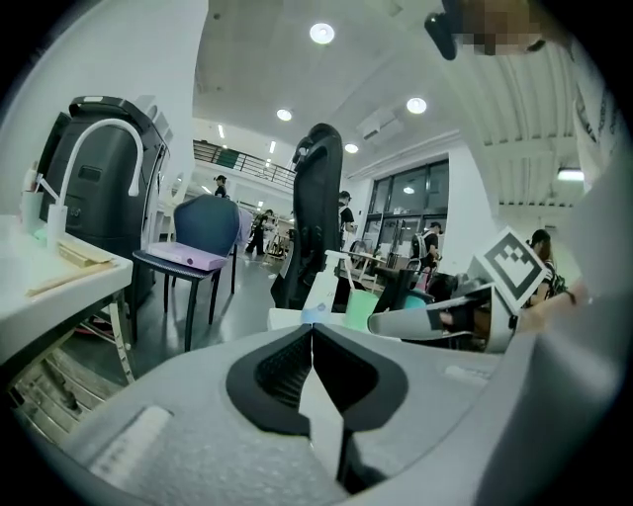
The distance between the lens and point (435,332) is 0.100 m.
The distance between the lens and point (395,332) is 0.119 m.
The distance between the lens and point (219,323) is 0.820 m.
The distance between the lens and point (257,313) is 1.122 m.
The distance between the lens and point (317,162) is 0.479 m.
